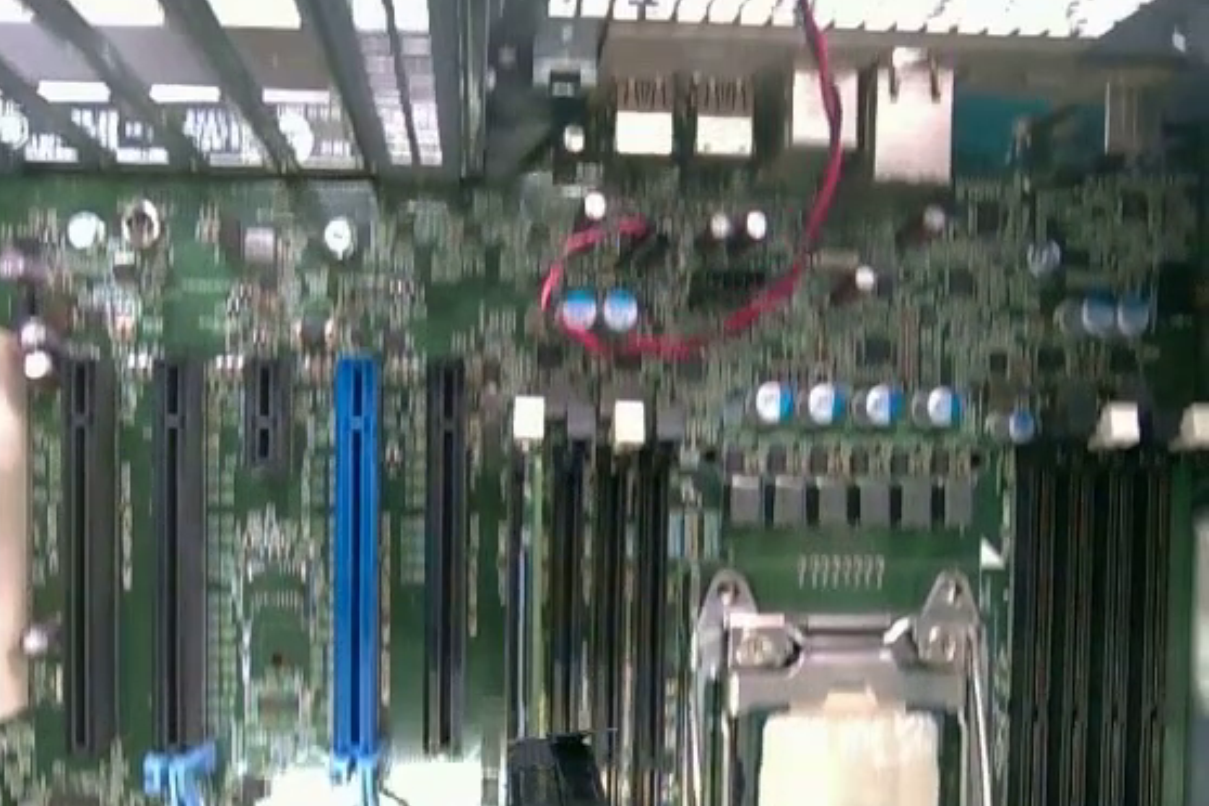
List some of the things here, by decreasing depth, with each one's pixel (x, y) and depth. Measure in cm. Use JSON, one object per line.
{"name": "black memory slot", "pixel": [607, 653], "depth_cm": 20.3}
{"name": "black memory slot", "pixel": [516, 599], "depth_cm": 20.3}
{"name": "black memory slot", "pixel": [566, 490], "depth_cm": 20.1}
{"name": "black memory slot", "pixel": [447, 462], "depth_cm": 19.9}
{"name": "black memory slot", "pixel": [180, 644], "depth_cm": 19.7}
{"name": "black expansion slot", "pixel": [267, 382], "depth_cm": 19.3}
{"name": "white plastic connector", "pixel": [1119, 423], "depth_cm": 19.2}
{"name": "black memory slot", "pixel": [89, 386], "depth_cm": 18.9}
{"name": "white plastic connector", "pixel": [527, 412], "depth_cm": 18.5}
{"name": "white plastic connector", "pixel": [629, 427], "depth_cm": 18.5}

